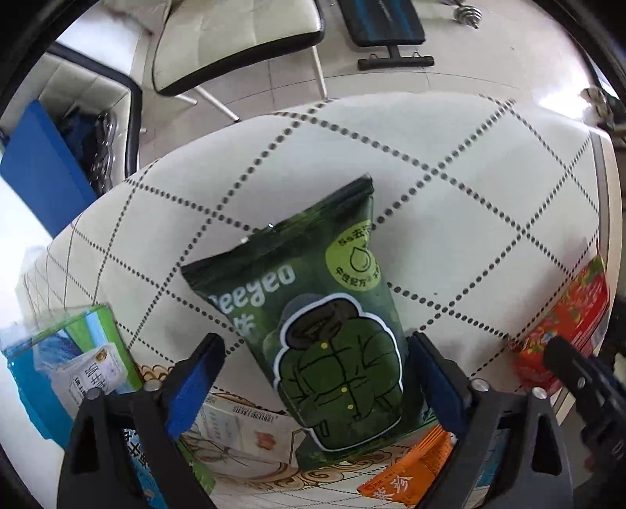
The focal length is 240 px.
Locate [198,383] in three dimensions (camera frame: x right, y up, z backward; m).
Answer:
(-0.048, -0.048, -0.082)

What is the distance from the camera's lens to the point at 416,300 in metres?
0.10

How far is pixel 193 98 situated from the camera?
74.9 cm

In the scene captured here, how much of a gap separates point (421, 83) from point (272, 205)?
37.34 inches

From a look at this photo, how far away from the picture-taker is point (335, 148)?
0.289 feet

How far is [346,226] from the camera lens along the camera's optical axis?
3.04 inches

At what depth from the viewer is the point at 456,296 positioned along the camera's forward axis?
0.317 feet

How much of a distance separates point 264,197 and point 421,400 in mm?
113

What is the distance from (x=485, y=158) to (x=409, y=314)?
0.264 ft

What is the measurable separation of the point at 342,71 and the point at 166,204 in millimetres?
905

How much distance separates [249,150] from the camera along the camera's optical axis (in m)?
0.09

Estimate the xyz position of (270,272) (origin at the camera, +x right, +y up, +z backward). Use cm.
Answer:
(-1.5, -0.2, -7.8)

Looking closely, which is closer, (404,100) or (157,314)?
(404,100)

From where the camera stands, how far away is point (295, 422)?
129 mm

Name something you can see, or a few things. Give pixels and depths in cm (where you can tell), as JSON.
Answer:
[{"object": "white dotted tablecloth", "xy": [449, 219], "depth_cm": 8.8}, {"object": "dark green pouch", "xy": [328, 325]}, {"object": "white box", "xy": [243, 426], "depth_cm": 13.9}]

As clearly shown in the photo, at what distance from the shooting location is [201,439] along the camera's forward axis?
156mm

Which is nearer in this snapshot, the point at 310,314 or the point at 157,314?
the point at 310,314

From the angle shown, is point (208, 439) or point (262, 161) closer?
point (262, 161)
